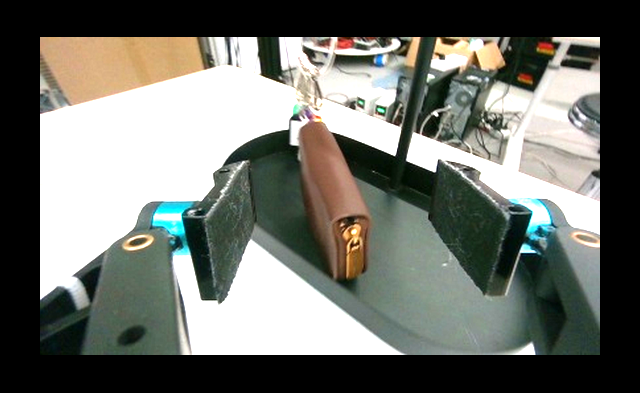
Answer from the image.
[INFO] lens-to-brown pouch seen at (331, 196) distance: 16.5 cm.
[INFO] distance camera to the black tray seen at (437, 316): 19.7 cm.
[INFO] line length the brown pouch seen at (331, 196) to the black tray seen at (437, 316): 11.6 cm.
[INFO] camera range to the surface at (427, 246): 24.3 cm.
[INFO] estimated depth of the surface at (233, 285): 21.5 cm.
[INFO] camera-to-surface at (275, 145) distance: 33.8 cm.
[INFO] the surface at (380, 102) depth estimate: 169.6 cm.
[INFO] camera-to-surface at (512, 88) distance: 221.6 cm.
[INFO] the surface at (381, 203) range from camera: 28.4 cm.
